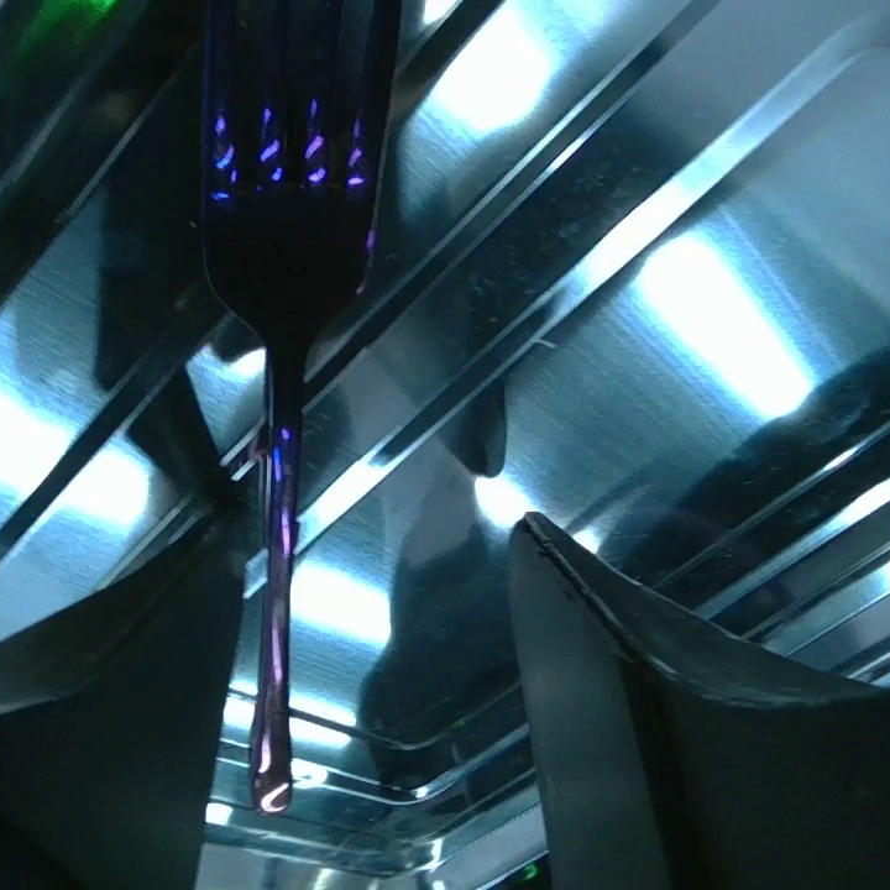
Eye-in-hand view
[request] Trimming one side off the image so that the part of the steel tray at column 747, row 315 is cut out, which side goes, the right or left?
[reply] right
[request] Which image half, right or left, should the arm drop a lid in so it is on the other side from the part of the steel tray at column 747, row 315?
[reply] left
